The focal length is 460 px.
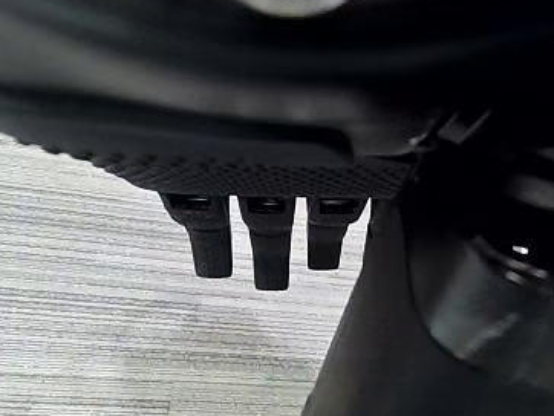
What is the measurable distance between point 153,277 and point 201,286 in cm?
6.7

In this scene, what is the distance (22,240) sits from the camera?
0.664m

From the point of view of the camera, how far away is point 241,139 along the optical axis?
71 mm

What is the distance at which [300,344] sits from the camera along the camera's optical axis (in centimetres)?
65.0

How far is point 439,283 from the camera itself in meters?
0.070

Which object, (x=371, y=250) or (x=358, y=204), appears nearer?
(x=371, y=250)

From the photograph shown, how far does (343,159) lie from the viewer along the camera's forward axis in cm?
7.5

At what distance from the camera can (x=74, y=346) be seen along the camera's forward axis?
1.991 ft

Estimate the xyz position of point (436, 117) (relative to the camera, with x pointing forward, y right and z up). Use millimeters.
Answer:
(64, 22, 12)

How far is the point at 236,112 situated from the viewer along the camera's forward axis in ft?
0.218

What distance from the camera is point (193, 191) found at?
101 mm

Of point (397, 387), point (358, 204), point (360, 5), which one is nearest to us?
point (360, 5)

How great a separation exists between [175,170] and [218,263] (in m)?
0.090

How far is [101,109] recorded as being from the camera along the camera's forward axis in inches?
2.65

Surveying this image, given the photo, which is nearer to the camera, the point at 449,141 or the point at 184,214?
the point at 449,141

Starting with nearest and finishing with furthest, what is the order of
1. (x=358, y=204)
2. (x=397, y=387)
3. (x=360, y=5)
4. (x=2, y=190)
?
1. (x=360, y=5)
2. (x=397, y=387)
3. (x=358, y=204)
4. (x=2, y=190)

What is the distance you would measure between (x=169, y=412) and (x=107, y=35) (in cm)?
61.1

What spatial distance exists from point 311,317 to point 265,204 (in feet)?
1.890

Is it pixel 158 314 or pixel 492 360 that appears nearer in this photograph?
pixel 492 360

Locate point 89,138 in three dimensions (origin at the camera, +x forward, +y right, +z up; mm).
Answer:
(74, -28, 10)

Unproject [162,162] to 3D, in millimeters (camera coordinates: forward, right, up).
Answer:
(84, -19, 7)

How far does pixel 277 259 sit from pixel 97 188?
58.4cm
